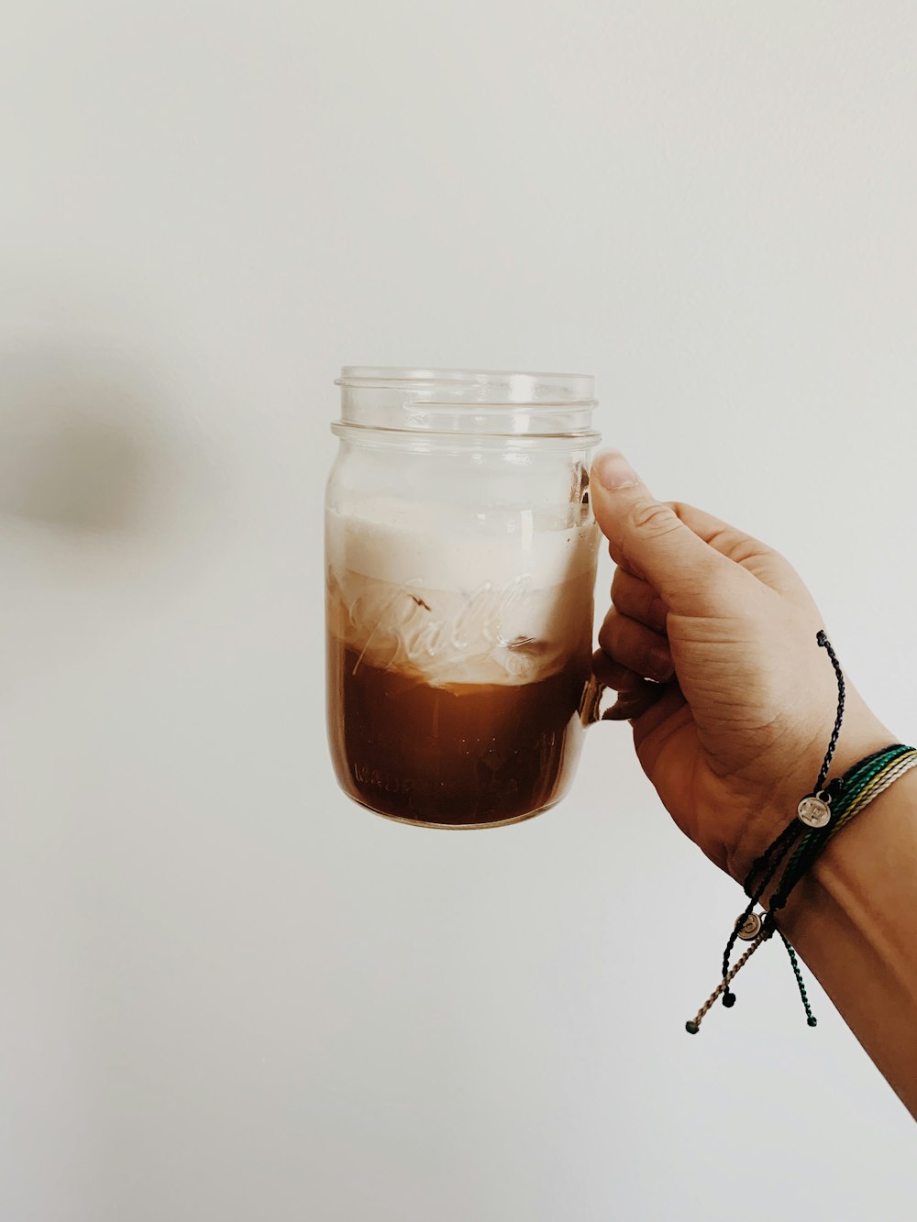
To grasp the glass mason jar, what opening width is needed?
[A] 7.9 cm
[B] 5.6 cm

[A] 7.9 cm

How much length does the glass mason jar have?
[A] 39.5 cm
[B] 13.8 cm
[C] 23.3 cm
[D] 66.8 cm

[B] 13.8 cm

